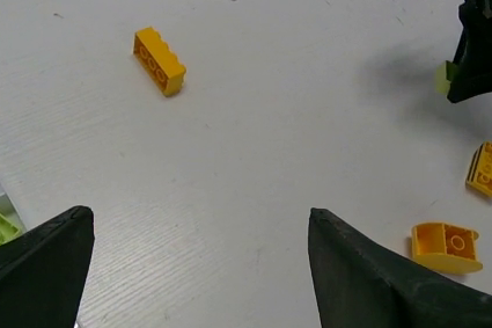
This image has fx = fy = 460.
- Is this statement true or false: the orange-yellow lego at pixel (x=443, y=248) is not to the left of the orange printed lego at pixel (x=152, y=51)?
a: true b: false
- a
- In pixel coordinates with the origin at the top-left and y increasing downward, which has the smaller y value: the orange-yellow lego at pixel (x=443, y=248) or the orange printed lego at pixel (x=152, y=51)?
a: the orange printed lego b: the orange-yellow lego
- a
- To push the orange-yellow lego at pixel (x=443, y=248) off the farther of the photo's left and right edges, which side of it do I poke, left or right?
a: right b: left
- a
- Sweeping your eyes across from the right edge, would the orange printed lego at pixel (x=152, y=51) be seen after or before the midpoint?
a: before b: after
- b
